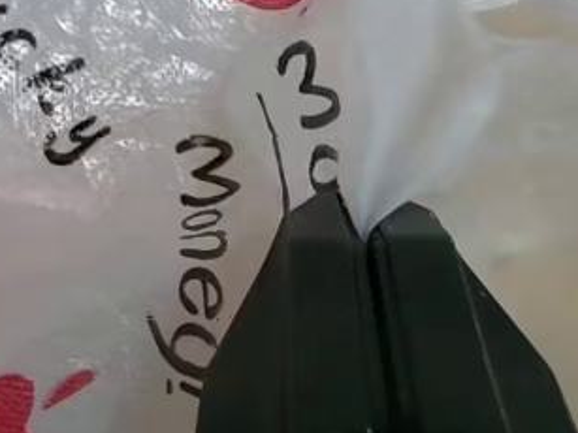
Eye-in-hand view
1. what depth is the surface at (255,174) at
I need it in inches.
Close to 4.3 in.
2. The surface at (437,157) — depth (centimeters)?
Maybe 10.6 cm.
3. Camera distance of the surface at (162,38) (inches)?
Estimated at 5.0 in.
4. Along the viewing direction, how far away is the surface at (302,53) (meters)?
It's about 0.118 m away.
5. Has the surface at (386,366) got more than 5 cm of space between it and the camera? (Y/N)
Y
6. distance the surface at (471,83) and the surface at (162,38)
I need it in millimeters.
Best guess: 53 mm.
